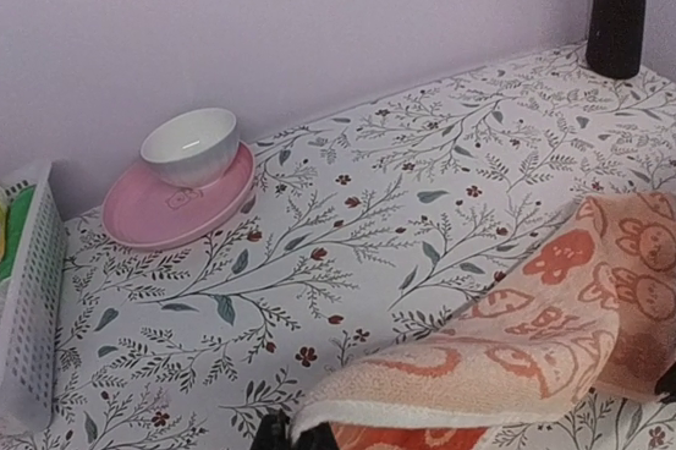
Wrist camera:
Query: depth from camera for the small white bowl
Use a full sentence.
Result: The small white bowl lies at roughly 437 millimeters from the camera.
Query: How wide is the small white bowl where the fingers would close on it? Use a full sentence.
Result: The real width of the small white bowl is roughly 100 millimeters.
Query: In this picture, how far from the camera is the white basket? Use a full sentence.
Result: The scene depth at the white basket is 245 millimeters.
